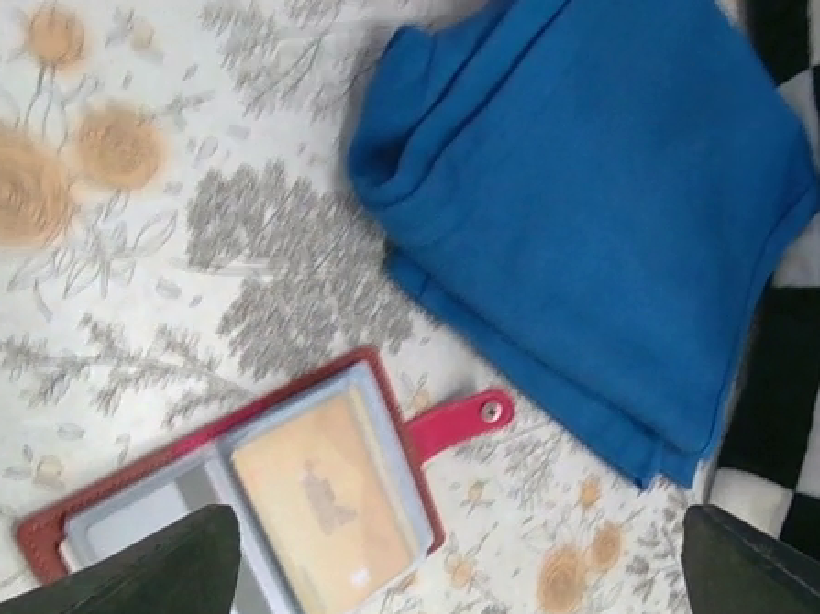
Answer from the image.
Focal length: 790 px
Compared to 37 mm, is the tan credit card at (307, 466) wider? Yes.
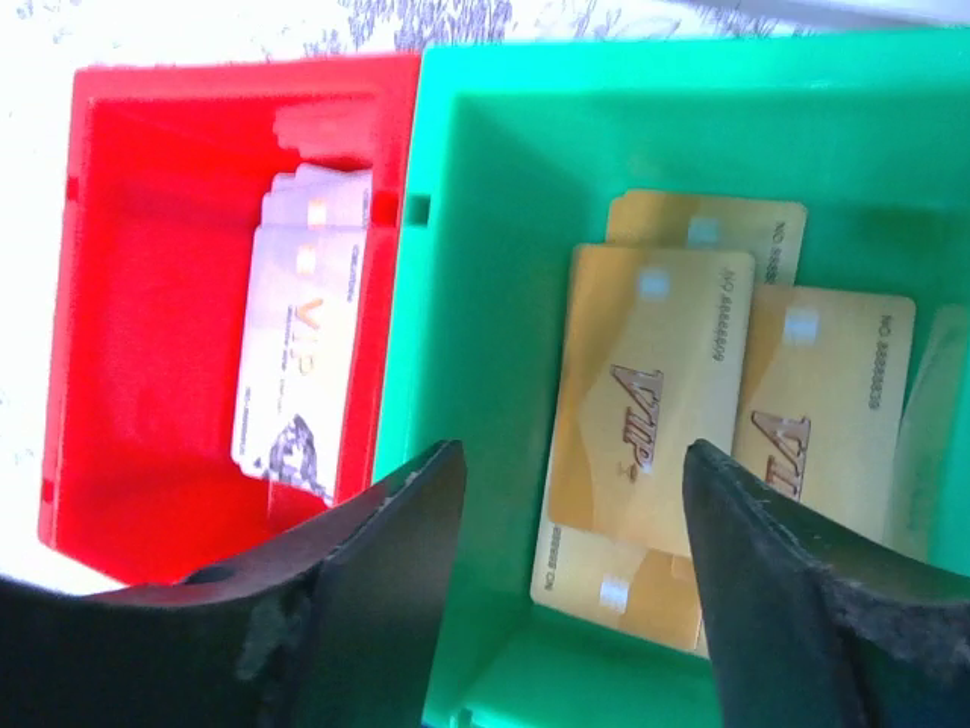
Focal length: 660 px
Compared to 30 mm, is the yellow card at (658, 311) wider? Yes.
